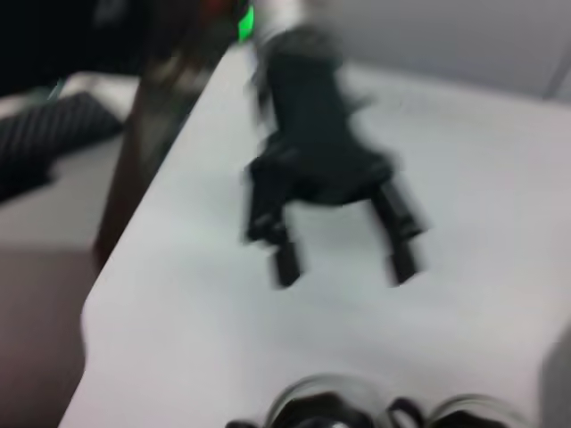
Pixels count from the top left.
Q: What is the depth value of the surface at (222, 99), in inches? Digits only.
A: 23.2
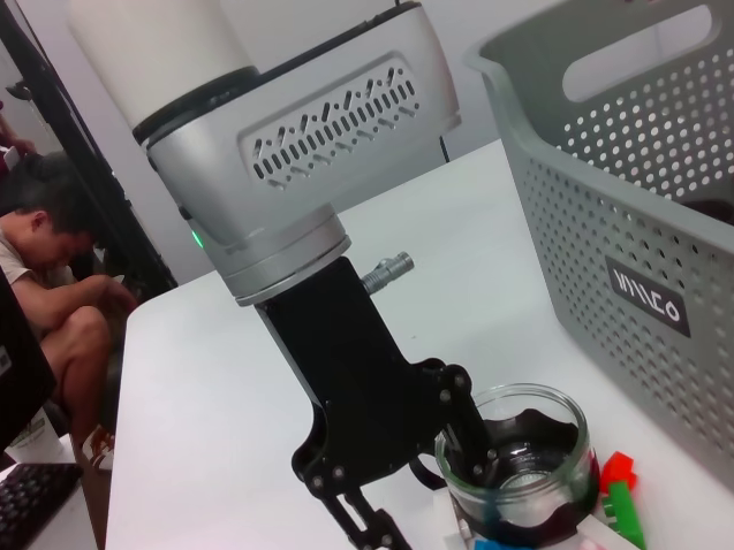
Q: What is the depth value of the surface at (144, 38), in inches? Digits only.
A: 10.2
